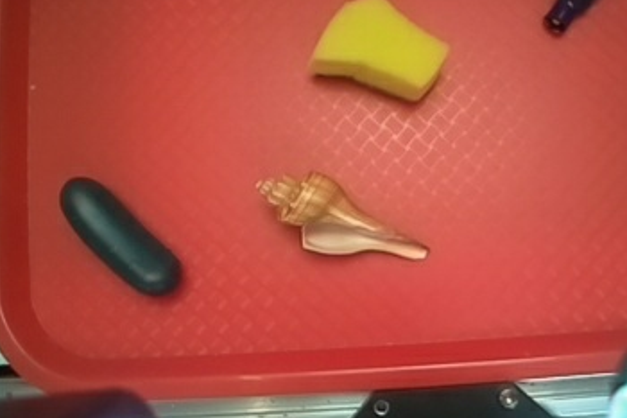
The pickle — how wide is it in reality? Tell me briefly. To grasp the pickle, the gripper must open about 0.025 metres.
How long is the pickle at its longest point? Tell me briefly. The length of the pickle is about 0.073 metres.
